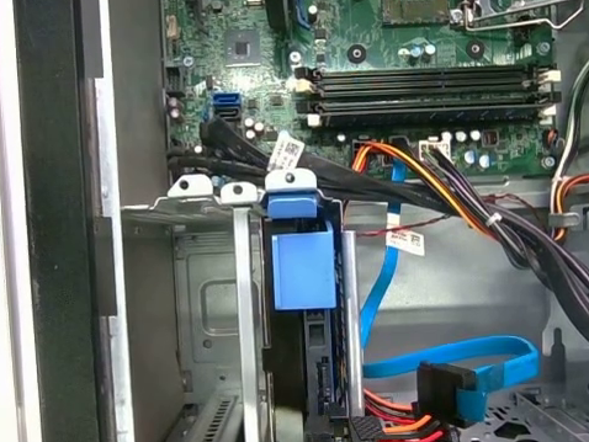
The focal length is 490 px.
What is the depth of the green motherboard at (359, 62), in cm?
30.8
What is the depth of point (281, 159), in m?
0.239
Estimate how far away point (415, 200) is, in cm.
26.2
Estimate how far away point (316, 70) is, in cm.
30.2
